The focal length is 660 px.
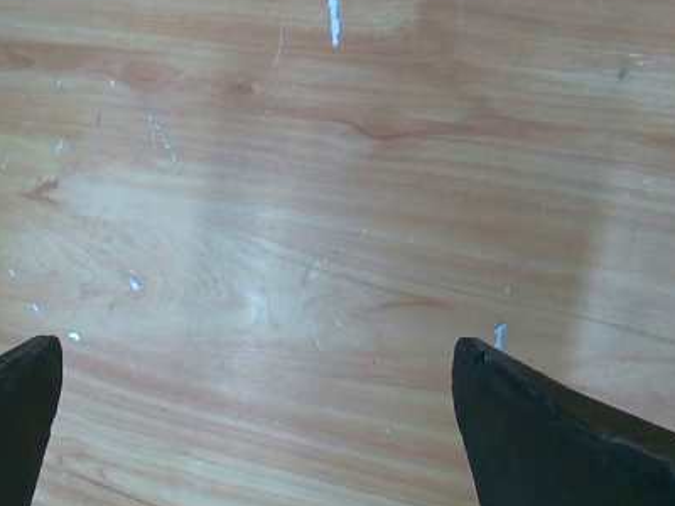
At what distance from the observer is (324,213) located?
0.882ft

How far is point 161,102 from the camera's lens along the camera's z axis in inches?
11.15

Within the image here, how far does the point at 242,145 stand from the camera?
27.6cm

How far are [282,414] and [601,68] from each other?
180 millimetres

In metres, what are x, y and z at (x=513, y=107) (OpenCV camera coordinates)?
(0.064, -0.053, 0.250)

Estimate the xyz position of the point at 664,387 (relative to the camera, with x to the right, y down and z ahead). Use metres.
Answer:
(0.114, 0.047, 0.243)

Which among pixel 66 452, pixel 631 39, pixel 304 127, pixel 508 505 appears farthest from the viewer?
pixel 66 452

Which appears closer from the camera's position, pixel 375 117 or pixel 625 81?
pixel 625 81

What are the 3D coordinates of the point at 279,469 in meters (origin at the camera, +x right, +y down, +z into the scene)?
(-0.025, 0.093, 0.280)

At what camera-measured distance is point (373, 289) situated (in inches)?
10.46

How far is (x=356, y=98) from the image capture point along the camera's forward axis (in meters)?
0.26

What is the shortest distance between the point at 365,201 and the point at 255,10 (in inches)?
3.61

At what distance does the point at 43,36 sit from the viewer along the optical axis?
0.30 m

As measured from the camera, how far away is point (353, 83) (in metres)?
0.26

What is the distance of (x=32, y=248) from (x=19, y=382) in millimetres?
207

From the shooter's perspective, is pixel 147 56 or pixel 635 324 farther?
pixel 147 56

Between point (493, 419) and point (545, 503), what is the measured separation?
0.02m

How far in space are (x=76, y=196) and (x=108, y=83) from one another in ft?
0.18

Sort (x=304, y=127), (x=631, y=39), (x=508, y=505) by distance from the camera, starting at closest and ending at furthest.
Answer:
(x=508, y=505) < (x=631, y=39) < (x=304, y=127)

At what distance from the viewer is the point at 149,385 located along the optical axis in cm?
29.2

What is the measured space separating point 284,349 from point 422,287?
0.208ft

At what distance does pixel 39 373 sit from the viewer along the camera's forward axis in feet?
0.43

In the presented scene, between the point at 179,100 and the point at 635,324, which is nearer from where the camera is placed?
the point at 635,324
